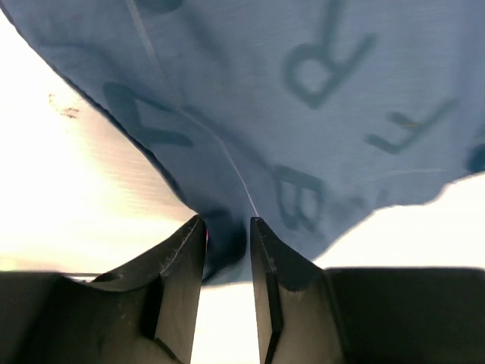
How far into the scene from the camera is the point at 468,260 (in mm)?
439

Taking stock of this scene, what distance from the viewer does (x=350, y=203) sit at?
0.279 metres

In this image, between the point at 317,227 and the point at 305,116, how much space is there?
0.122 meters

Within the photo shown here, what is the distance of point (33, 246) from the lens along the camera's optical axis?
207 millimetres

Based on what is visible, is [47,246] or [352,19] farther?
[47,246]

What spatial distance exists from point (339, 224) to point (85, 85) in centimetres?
24.6

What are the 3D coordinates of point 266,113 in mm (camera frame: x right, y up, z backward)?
(19, 49, -200)

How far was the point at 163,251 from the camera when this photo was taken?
0.308ft

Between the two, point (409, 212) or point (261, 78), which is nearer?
point (261, 78)

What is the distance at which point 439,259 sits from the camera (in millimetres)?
408

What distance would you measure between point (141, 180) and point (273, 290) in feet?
0.511

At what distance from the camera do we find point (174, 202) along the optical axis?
0.713 feet

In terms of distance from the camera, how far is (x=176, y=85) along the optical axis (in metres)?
0.173

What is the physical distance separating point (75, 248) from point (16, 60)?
5.25 inches

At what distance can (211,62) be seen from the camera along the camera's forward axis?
16.9 cm

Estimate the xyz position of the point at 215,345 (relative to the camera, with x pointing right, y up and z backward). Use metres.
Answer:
(-0.030, -0.200, -0.371)

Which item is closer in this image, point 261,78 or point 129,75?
point 129,75
